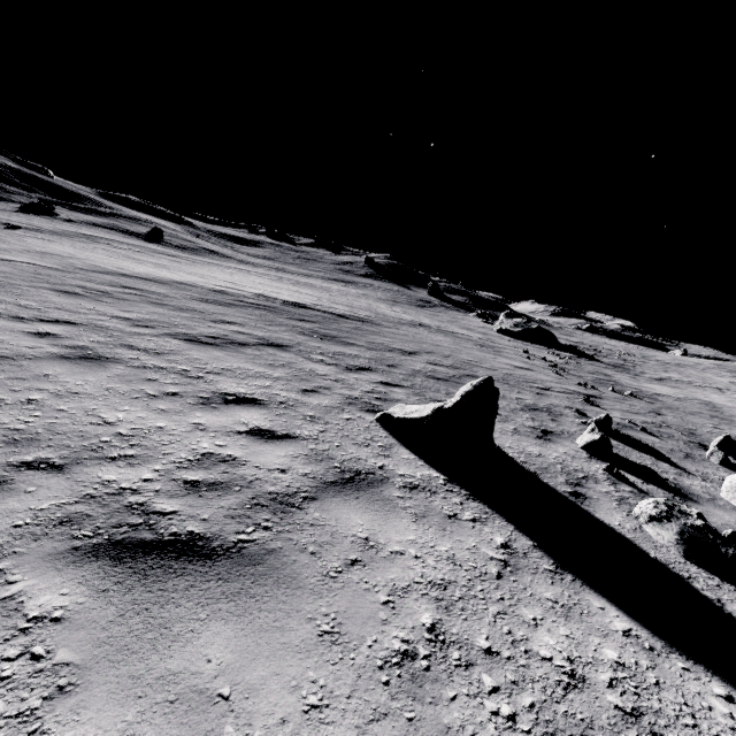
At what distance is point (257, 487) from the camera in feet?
10.3

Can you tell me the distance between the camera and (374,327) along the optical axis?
16859mm

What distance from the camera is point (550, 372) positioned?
54.0 feet

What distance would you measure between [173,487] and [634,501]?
564cm

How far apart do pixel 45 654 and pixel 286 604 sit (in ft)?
3.50

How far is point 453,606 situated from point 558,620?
0.77 m

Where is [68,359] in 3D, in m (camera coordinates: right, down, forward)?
(-3.94, -0.11, 4.84)

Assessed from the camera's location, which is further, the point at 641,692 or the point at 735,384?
the point at 735,384

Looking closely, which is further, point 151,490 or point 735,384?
point 735,384

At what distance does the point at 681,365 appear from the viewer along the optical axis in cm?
4612

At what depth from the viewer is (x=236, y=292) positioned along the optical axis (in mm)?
16734

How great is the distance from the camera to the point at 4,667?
149 centimetres

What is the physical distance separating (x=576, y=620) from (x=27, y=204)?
57838 millimetres

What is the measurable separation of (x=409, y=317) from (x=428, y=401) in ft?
65.6

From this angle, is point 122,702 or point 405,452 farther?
point 405,452

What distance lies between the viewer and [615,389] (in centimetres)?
1609

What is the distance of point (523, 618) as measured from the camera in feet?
8.09

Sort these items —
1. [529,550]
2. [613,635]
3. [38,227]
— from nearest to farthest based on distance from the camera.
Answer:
1. [613,635]
2. [529,550]
3. [38,227]

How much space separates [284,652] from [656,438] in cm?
1059

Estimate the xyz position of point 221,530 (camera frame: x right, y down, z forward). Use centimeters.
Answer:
(-101, 112, 253)

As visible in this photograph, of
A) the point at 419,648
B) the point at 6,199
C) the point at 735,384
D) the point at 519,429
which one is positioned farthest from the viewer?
the point at 6,199

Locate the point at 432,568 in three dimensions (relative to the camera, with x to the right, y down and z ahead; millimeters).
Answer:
(478, 1476, 2707)

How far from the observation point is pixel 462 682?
1.92 m
